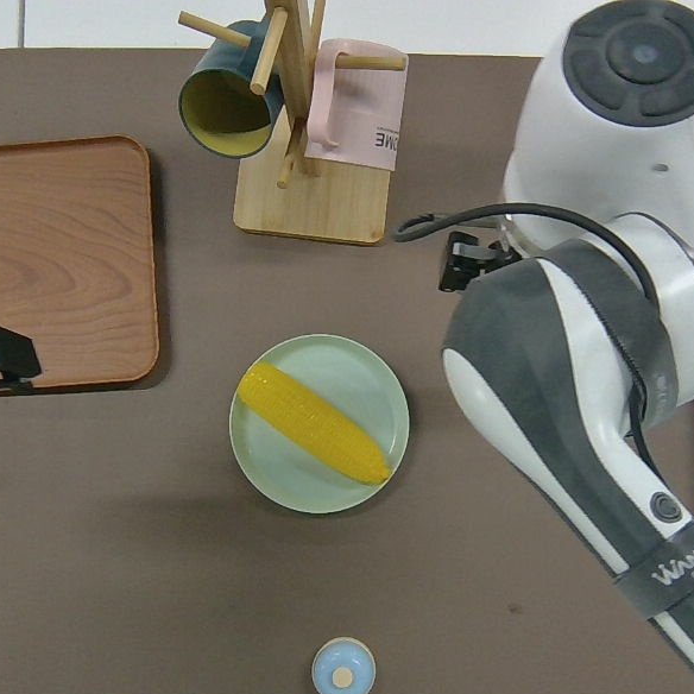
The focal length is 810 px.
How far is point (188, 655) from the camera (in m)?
0.83
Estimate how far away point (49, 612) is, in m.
0.83
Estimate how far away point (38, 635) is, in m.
0.83
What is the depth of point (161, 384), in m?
0.85
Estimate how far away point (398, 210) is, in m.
0.88
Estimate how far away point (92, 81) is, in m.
0.88
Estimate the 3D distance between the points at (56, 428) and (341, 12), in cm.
54.4
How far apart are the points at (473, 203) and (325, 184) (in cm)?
16.1
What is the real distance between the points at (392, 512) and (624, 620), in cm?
26.3
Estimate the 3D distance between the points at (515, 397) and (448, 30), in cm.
67.5
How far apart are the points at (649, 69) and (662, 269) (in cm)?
8.4
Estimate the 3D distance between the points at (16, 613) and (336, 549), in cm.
33.2
